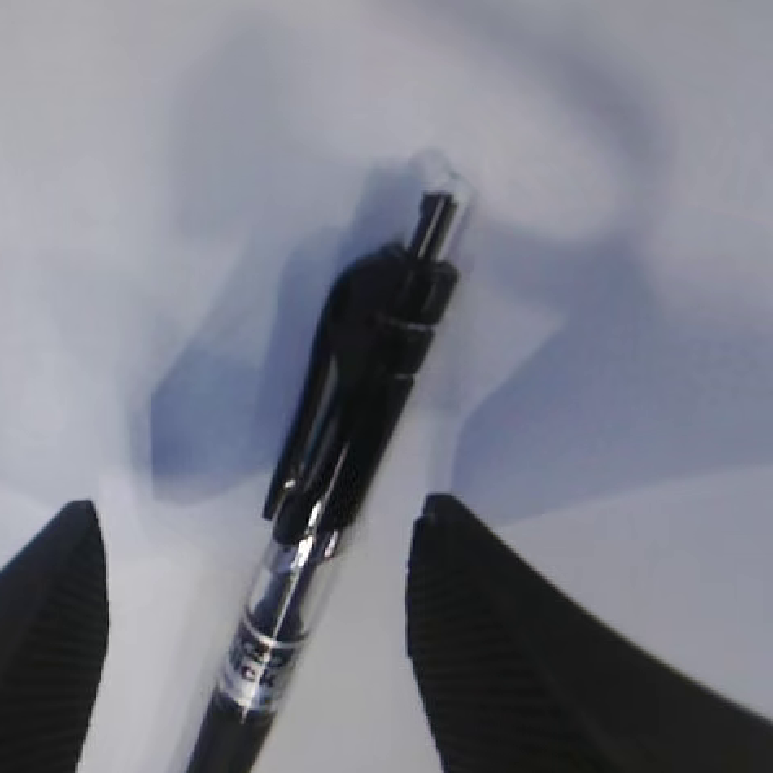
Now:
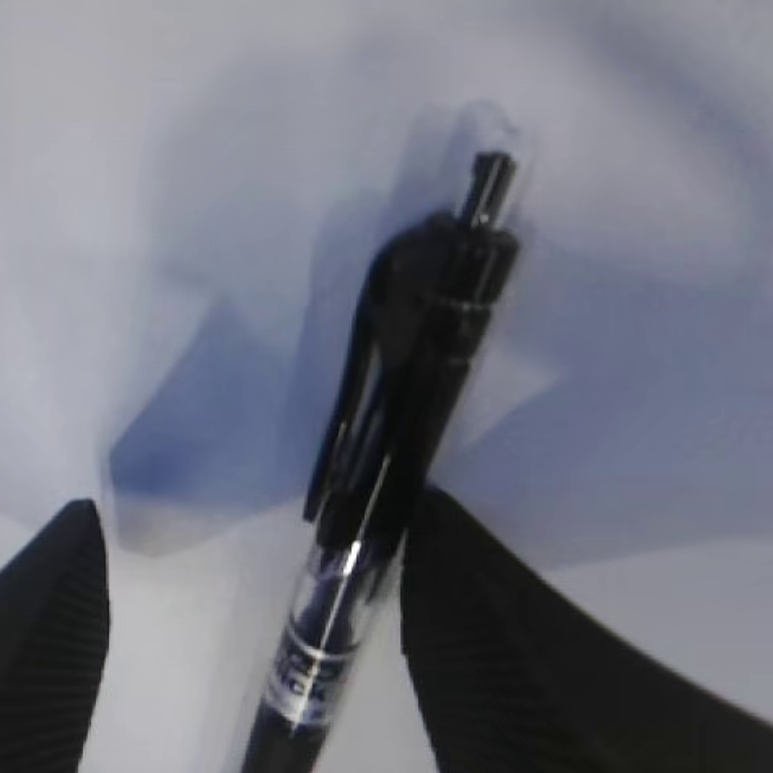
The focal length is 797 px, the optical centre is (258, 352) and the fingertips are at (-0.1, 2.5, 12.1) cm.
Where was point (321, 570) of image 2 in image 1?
[276, 564]
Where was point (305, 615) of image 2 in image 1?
[260, 606]
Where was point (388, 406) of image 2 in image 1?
[342, 413]
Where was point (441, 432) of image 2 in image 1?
[389, 436]
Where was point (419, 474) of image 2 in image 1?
[367, 473]
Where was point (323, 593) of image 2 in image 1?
[277, 585]
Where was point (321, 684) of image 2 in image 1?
[271, 671]
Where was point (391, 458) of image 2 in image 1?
[343, 461]
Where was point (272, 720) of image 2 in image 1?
[224, 705]
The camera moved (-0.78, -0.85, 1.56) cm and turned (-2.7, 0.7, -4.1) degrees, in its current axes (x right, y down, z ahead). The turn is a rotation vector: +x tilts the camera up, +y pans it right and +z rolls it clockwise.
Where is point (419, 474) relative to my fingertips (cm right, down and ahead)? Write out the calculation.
Same point in image 1: (367, 473)
Lens distortion: small
Without the rotation = (367, 473) rotated by (2.7, -0.7, 4.1) degrees = (349, 442)
Disparity in x = 349 - 419 = -70 px
Pixels from centre = 349 - 258 = 91 px
Depth = (focal length * move right - pixels from centre * move ahead) / disparity = (797 * (-0.78) - 91 * 1.56) / (-70) = (-621.66 - 141.96) / (-70) = -763.62 / (-70) = 10.9 cm
Right of the camera = (x - centre x) * depth / focal length = (419 - 258) * 10.9 / 797 = 2.2 cm
Down from the camera = (y - centre y) * depth / focal length = (474 - 352) * 10.9 / 797 = 1.7 cm
From the fingertips = (right, down, depth) - fingertips = (2.2, 1.7, 10.9) - (-0.1, 2.5, 12.1) = (2.3, -0.8, -1.2) cm
Between the fingers? maybe
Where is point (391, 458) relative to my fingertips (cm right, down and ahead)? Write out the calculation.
Same point in image 1: (343, 461)
Lens distortion: small
Without the rotation = (343, 461) rotated by (2.7, -0.7, 4.1) degrees = (326, 428)
Disparity in x = 326 - 391 = -65 px
Pixels from centre = 326 - 258 = 68 px
Depth = (focal length * move right - pixels from centre * move ahead) / disparity = (797 * (-0.78) - 68 * 1.56) / (-65) = (-621.66 - 106.08) / (-65) = -727.74 / (-65) = 11.2 cm
Right of the camera = (x - centre x) * depth / focal length = (391 - 258) * 11.2 / 797 = 1.9 cm
Down from the camera = (y - centre y) * depth / focal length = (458 - 352) * 11.2 / 797 = 1.5 cm
From the fingertips = (right, down, depth) - fingertips = (1.9, 1.5, 11.2) - (-0.1, 2.5, 12.1) = (2.0, -1.0, -0.9) cm
Between the fingers? maybe
